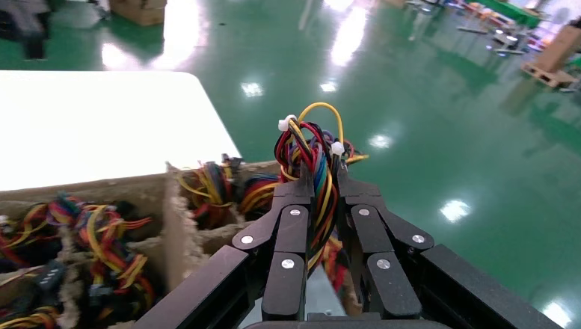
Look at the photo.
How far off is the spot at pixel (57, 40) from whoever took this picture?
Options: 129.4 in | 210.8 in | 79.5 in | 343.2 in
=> 79.5 in
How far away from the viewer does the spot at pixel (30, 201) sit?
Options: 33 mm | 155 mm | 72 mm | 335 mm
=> 335 mm
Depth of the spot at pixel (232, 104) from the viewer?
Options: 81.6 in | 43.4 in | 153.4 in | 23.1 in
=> 81.6 in
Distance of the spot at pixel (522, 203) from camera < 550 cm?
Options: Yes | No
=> Yes
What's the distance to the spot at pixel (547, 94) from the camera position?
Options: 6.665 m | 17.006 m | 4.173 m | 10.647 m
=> 4.173 m
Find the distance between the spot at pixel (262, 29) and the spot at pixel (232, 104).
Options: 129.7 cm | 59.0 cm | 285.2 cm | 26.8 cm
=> 129.7 cm
